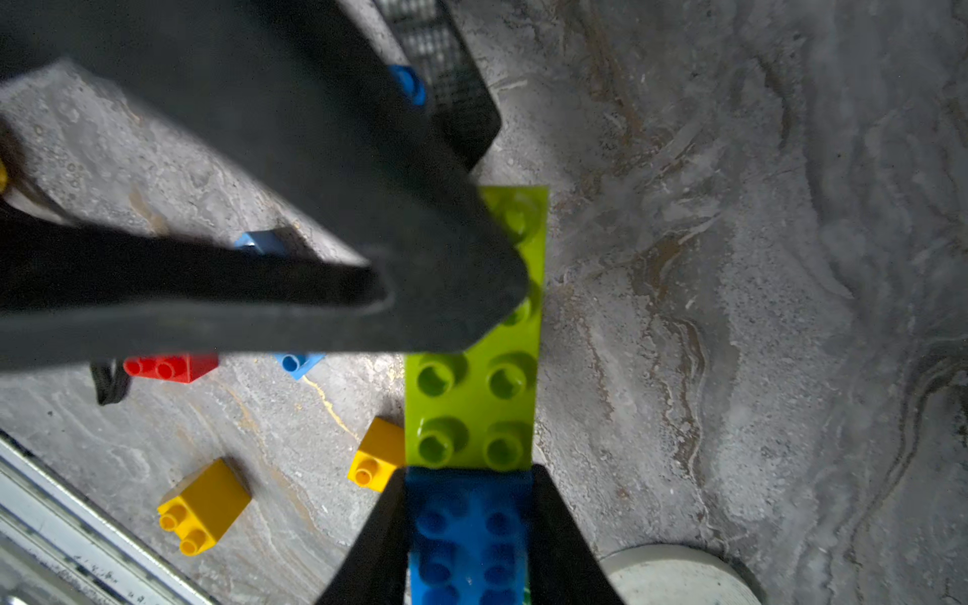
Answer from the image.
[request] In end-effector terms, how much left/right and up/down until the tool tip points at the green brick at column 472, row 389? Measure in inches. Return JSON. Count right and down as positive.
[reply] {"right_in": 0.0, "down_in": -1.4}
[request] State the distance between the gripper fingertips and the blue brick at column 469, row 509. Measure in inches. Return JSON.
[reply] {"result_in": 0.5}
